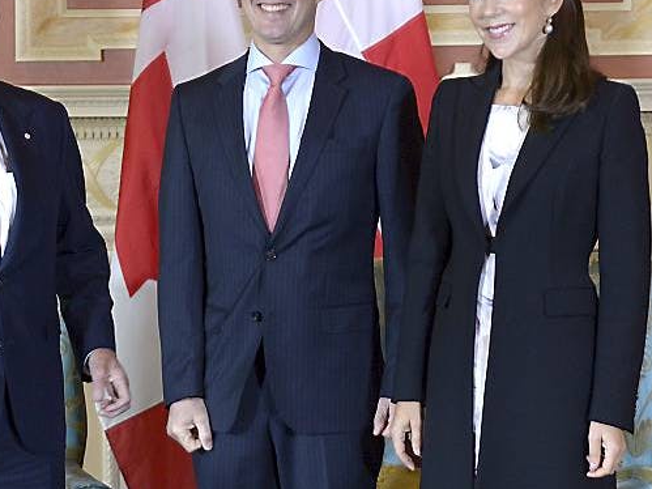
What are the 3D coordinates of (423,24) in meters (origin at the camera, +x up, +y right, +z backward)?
(0.52, 0.23, -3.99)

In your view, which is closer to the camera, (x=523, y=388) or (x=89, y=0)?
(x=523, y=388)

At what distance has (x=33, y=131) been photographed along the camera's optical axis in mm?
2878

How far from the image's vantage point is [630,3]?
479 cm

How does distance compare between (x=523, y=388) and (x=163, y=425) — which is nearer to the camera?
(x=523, y=388)

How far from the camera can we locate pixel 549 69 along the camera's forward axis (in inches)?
103

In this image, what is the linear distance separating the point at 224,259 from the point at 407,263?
31 cm

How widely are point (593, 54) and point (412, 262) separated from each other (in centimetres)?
227

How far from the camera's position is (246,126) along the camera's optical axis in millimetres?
2867

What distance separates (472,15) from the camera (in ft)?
8.75

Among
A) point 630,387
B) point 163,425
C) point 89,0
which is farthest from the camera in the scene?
point 89,0

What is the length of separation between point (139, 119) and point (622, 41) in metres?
1.61

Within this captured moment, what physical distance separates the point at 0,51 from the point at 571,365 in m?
2.88

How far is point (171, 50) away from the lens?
3.90 m

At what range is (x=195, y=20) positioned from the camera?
394 centimetres

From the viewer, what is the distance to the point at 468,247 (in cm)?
263

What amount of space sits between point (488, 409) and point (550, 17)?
0.62m

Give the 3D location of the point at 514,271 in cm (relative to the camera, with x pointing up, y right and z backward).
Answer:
(-4, 29, -259)

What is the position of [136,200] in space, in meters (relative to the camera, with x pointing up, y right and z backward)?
(0.10, -0.42, -3.72)

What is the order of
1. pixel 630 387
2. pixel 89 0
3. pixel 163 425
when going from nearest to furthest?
pixel 630 387 → pixel 163 425 → pixel 89 0

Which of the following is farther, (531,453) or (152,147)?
(152,147)

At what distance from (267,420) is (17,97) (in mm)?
710

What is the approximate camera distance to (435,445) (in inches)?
105
